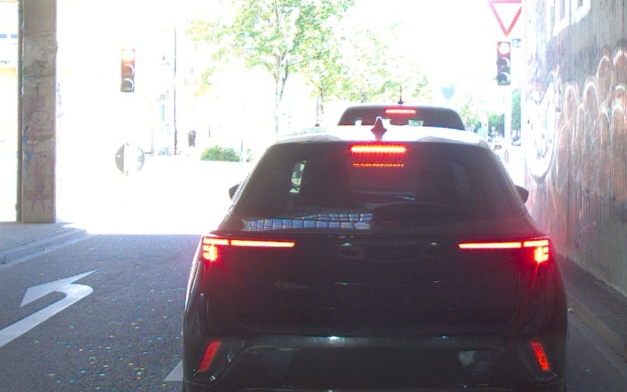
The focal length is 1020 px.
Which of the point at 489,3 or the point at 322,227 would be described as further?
the point at 489,3

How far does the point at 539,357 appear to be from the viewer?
172 inches

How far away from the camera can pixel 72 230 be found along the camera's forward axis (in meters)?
15.1

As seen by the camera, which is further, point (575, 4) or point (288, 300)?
point (575, 4)

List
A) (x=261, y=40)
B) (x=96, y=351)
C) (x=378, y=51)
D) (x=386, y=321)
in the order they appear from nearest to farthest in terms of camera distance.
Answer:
(x=386, y=321)
(x=96, y=351)
(x=261, y=40)
(x=378, y=51)

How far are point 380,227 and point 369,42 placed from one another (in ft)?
207

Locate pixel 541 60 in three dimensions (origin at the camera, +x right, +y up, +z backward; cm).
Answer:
(322, 183, -1408)

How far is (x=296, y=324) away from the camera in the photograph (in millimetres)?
4320

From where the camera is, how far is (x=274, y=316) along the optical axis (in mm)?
4534

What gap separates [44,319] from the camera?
8572 mm

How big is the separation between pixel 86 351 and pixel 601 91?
5.67 metres

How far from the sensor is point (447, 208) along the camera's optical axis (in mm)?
4391

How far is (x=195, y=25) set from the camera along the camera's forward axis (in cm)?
5727

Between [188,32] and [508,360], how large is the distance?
53457mm

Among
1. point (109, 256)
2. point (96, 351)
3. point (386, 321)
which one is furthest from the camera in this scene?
point (109, 256)

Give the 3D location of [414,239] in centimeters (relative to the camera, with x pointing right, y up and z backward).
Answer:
(43, -18, -429)

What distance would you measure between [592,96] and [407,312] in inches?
272

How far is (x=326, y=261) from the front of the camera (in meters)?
4.34

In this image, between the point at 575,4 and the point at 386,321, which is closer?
the point at 386,321

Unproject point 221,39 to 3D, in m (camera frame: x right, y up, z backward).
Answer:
(-4.98, 8.16, -56.00)

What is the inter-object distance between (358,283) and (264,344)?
0.50 metres

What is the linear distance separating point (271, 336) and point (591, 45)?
7.29m

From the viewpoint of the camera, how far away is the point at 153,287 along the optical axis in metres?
10.1
